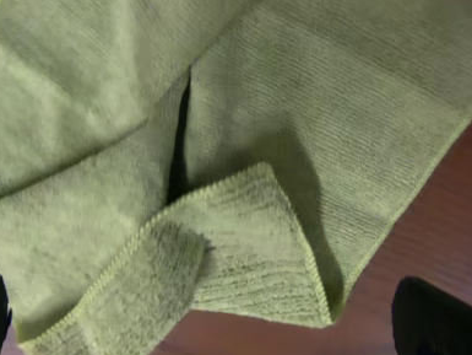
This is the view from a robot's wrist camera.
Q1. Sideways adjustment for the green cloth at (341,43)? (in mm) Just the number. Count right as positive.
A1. +65

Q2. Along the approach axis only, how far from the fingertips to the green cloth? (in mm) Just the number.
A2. 112

